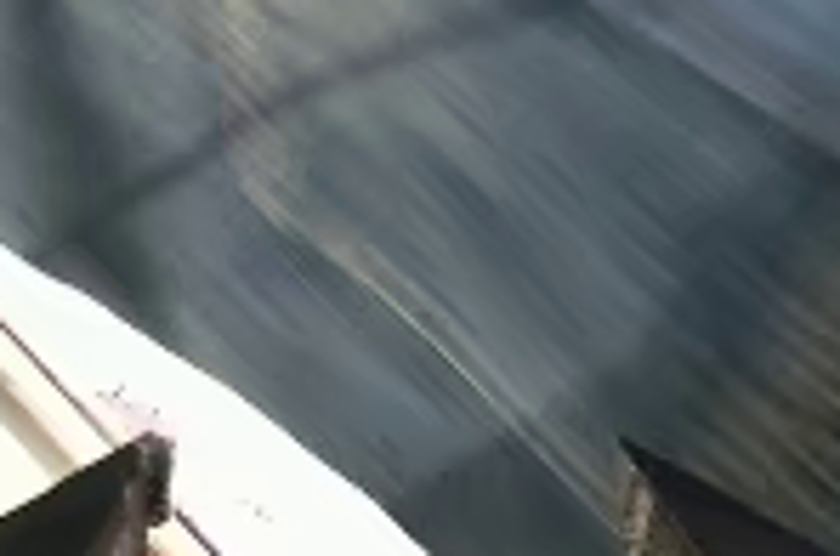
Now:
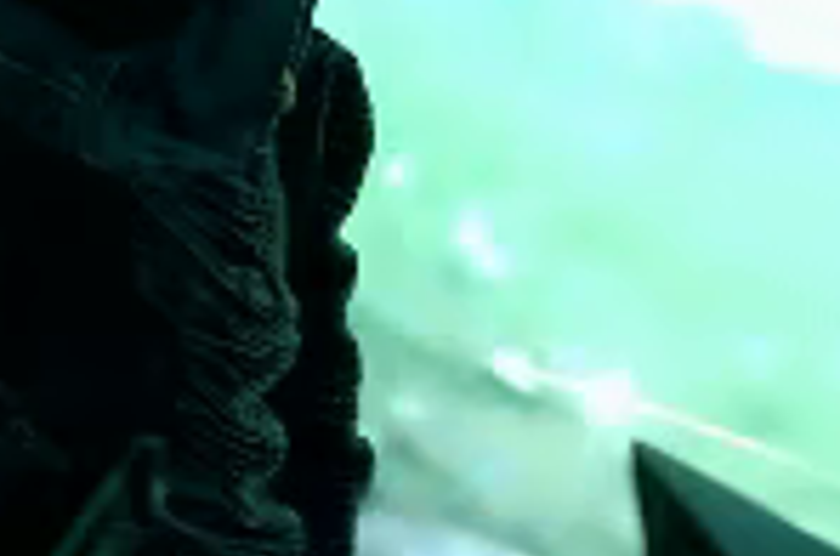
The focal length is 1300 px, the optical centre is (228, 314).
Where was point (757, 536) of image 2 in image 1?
on the gripper
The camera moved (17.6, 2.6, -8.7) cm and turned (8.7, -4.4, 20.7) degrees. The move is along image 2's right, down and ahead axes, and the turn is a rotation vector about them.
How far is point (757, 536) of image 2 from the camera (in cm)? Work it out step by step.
Same point in image 1: it moves with the camera, so can't triangulate
Depth by eye: about 13.4 cm
